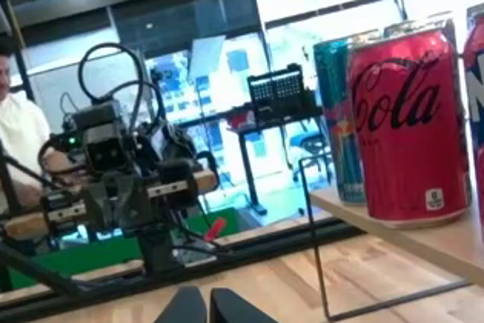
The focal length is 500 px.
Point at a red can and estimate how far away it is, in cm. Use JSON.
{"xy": [401, 68], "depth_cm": 30.1}
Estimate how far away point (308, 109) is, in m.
4.50
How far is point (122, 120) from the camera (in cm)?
61.6
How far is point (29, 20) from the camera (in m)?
4.24
